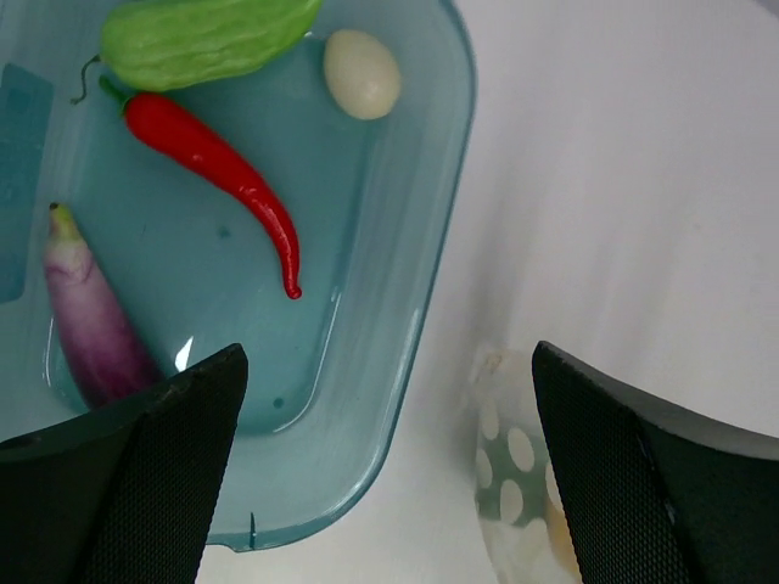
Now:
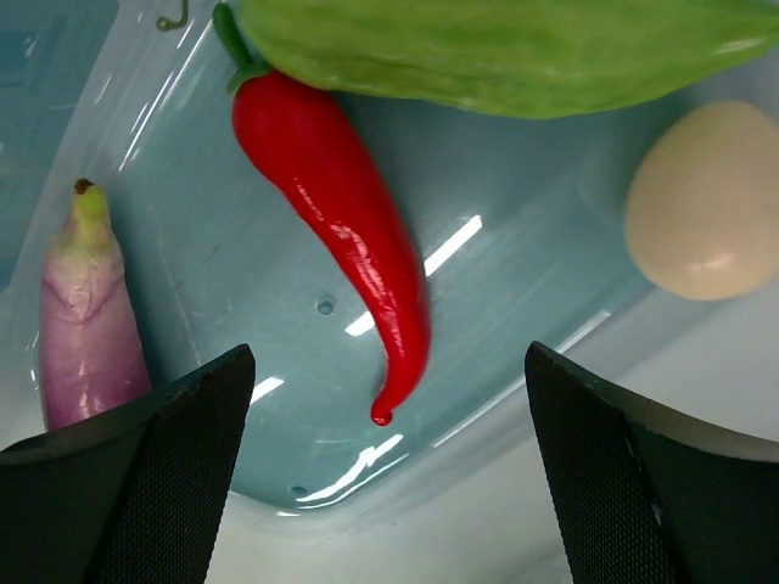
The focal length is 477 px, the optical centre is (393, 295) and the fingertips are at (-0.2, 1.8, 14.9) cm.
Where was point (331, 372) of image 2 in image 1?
[251, 280]
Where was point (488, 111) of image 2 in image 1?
[240, 67]
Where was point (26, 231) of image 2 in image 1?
[27, 253]
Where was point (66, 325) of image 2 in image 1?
[72, 288]
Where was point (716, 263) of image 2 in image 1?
[374, 90]
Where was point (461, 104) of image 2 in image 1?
[226, 65]
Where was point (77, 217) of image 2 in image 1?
[57, 221]
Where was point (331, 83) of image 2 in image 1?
[167, 79]
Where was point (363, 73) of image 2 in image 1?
[178, 68]
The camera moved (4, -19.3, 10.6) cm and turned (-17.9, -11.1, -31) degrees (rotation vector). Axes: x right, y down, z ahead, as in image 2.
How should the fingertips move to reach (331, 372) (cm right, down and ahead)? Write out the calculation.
Same point in image 1: (251, 280)
Lens distortion: small
With the camera's turn undone = (251, 280) rotated by (17.9, 11.1, 31) degrees = (406, 83)
Shift in y = 83 - 372 = -289 px
Pixels from centre = 83 - 295 = -212 px
Depth = (focal length * move down - pixels from centre * move ahead) / shift = (477 * (-19.3) - (-212) * 10.6) / (-289) = (-9206.1 - (-2247.2)) / (-289) = -6958.9 / (-289) = 24.1 cm
Right of the camera = (x - centre x) * depth / focal length = (331 - 393) * 24.1 / 477 = -3.1 cm
Down from the camera = (y - centre y) * depth / focal length = (372 - 295) * 24.1 / 477 = 3.9 cm
From the fingertips = (right, down, depth) - fingertips = (-3.1, 3.9, 24.1) - (-0.2, 1.8, 14.9) = (-2.9, 2.1, 9.2) cm
Would closing now pinch that exact spot? no
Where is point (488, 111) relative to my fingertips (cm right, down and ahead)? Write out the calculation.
Same point in image 1: (240, 67)
Lens distortion: small
With the camera's turn undone = (240, 67) rotated by (17.9, 11.1, 31) degrees = (523, -179)
Shift in y = -179 - 111 = -290 px
Pixels from centre = -179 - 295 = -474 px
Depth = (focal length * move down - pixels from centre * move ahead) / shift = (477 * (-19.3) - (-474) * 10.6) / (-290) = (-9206.1 - (-5024.4)) / (-290) = -4181.7 / (-290) = 14.4 cm
Right of the camera = (x - centre x) * depth / focal length = (488 - 393) * 14.4 / 477 = 2.9 cm
Down from the camera = (y - centre y) * depth / focal length = (111 - 295) * 14.4 / 477 = -5.6 cm
From the fingertips = (right, down, depth) - fingertips = (2.9, -5.6, 14.4) - (-0.2, 1.8, 14.9) = (3.1, -7.4, -0.5) cm
Would closing now pinch that exact spot? no
